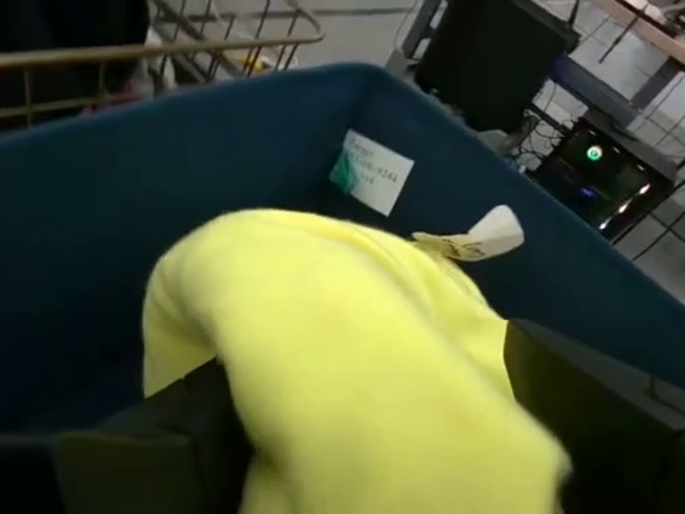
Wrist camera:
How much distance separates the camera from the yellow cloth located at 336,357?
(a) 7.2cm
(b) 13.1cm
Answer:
a
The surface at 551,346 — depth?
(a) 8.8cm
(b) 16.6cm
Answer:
a
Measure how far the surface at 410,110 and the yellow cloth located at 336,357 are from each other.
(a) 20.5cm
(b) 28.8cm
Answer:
a
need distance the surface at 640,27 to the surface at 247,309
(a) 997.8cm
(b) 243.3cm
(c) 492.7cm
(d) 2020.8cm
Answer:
b
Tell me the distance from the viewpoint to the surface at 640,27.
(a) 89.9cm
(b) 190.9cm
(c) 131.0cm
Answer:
b
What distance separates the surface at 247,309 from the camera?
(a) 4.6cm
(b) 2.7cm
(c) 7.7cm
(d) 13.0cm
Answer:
c
